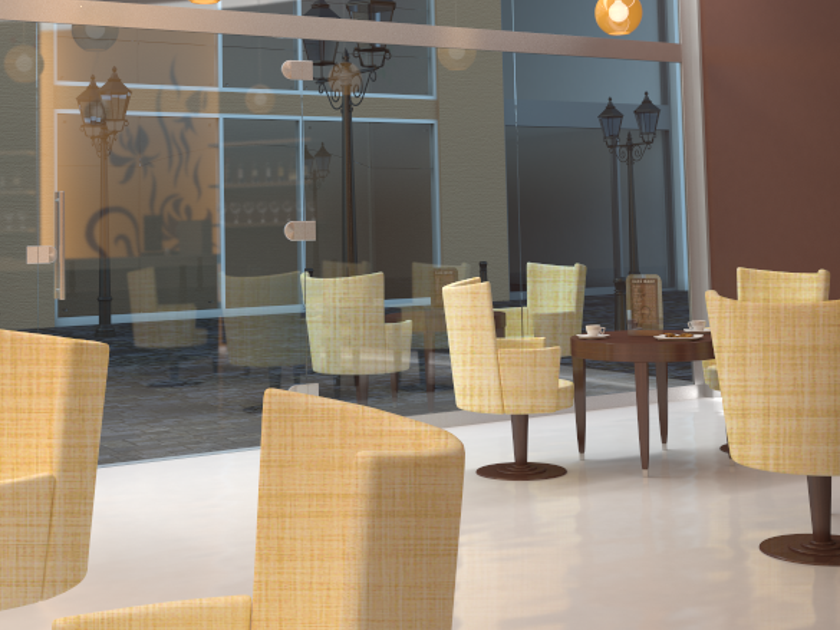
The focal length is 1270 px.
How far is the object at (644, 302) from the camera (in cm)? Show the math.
Edges: (644, 274), (645, 330)
Actual size ≈ 30.6 cm
Apparent size = √((645 − 644)² + (330 − 274)²) = 56 px
Depth = focal length × actual size / apparent size = 1270 × 30.6 / 56 = 694.0 cm
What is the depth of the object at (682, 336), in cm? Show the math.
Edges: (654, 336), (703, 336)
Actual size ≈ 25.8 cm
Apparent size = 703 − 654 = 49 px
Depth = focal length × actual size / apparent size = 1270 × 25.8 / 49 = 668.7 cm
